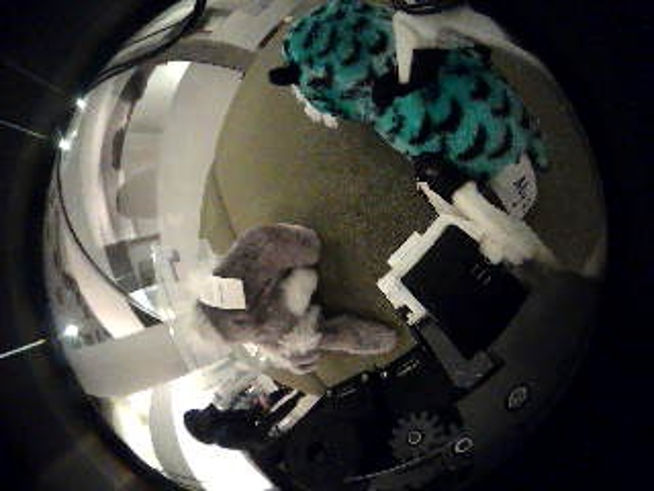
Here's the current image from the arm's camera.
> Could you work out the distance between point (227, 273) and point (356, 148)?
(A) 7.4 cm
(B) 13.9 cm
B
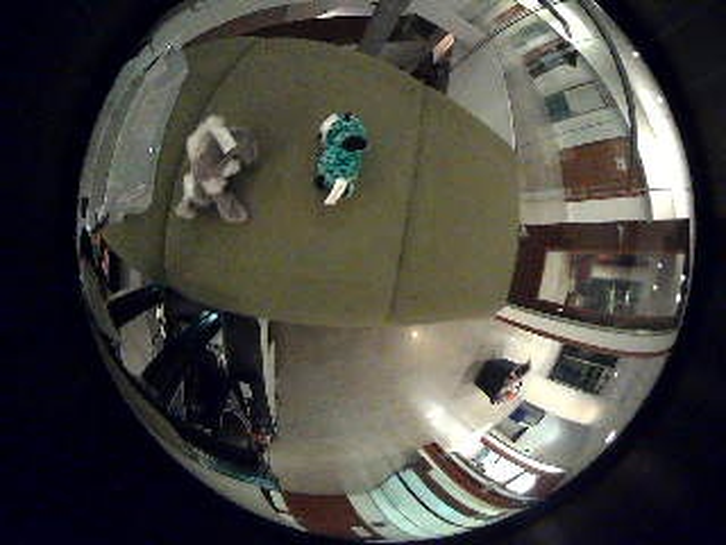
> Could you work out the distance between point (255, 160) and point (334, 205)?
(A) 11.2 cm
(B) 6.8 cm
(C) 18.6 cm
C
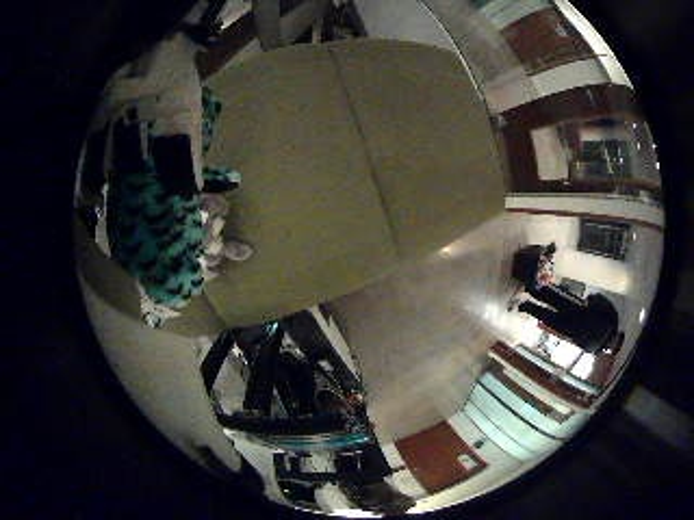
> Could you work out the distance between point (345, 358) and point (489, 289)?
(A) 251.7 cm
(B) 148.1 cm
B
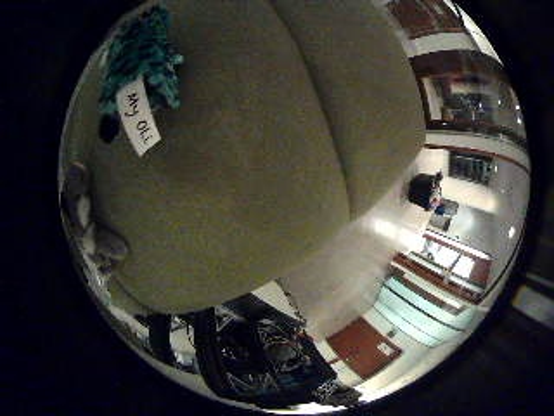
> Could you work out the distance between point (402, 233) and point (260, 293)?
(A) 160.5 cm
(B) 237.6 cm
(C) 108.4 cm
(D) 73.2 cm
B
